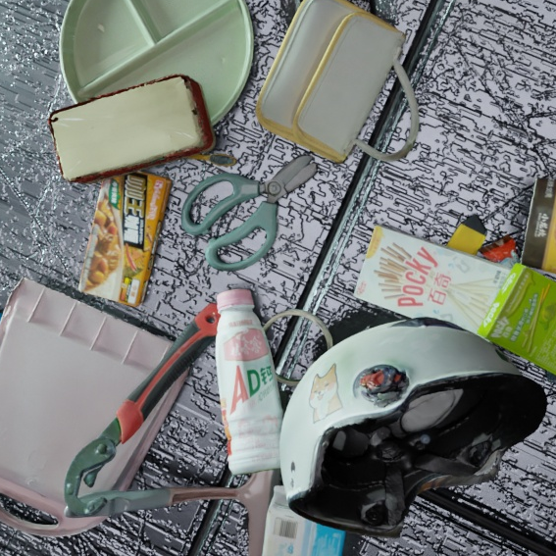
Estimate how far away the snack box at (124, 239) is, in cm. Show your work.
Edges: (141, 172), (110, 300)
Actual size ≈ 15.4 cm
Apparent size = √((141 - 110)² + (300 - 172)²) = 132 px
Focal length ≈ 900 px
Distance from the camera = focal length · actual size / apparent size = 900 · 15.4 / 132 = 105.0 cm
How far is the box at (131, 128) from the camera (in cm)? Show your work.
Edges: (55, 149), (206, 109)
Actual size ≈ 17.1 cm
Apparent size = √((206 - 55)² + (149 - 109)²) = 156 px
Distance from the camera = focal length · actual size / apparent size = 900 · 17.1 / 156 = 98.7 cm
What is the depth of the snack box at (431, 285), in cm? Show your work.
Edges: (363, 261), (492, 302)
Actual size ≈ 14.6 cm
Apparent size = √((492 - 363)² + (302 - 261)²) = 135 px
Distance from the camera = focal length · actual size / apparent size = 900 · 14.6 / 135 = 97.3 cm
